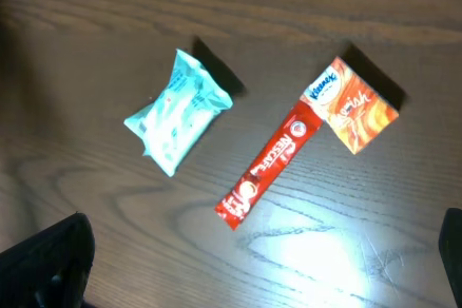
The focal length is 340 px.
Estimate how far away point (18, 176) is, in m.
0.517
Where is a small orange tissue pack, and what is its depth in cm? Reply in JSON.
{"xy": [346, 102], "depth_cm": 29.4}
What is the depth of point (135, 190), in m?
0.432
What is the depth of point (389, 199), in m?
0.318
